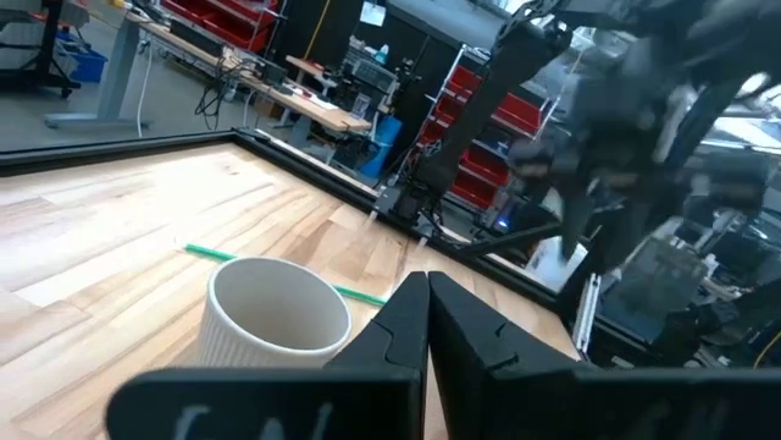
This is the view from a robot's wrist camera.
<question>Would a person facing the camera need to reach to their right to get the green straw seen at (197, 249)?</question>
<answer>yes</answer>
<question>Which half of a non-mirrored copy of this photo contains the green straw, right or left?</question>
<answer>left</answer>
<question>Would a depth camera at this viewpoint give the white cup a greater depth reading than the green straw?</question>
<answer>no</answer>
